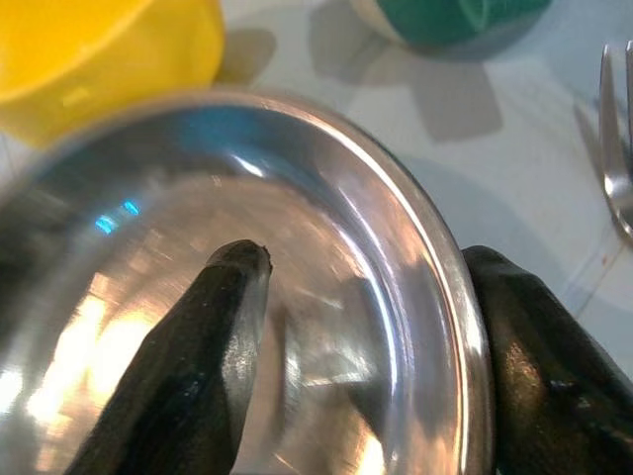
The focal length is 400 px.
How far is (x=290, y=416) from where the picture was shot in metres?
0.115

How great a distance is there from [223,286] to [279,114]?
61 mm

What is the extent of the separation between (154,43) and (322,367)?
4.96 inches

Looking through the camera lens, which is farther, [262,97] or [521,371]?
[262,97]

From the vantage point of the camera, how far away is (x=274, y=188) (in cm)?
13.7

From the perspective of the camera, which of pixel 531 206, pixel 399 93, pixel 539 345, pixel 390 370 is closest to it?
pixel 539 345

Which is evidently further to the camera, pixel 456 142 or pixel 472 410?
pixel 456 142

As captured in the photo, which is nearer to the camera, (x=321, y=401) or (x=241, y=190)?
(x=321, y=401)

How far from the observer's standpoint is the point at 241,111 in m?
0.123

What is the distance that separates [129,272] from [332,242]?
0.079 metres

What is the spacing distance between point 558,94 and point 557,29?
30 millimetres

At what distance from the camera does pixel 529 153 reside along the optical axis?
5.36 inches

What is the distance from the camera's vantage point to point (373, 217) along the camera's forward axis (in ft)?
0.358

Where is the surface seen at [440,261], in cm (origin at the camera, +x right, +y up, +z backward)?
(2.5, -0.6, -8.1)

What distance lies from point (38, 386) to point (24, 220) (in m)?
0.059

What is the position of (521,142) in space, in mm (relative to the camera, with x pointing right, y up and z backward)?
(72, 31, -139)

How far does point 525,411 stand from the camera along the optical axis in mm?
62

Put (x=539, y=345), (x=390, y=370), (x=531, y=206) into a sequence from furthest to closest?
(x=531, y=206), (x=390, y=370), (x=539, y=345)

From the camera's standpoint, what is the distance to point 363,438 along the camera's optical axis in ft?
0.346

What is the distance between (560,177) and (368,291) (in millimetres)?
74

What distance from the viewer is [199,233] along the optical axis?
0.147 m

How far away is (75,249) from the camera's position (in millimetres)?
153

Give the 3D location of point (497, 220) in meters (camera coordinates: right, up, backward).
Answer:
(0.060, 0.004, -0.131)
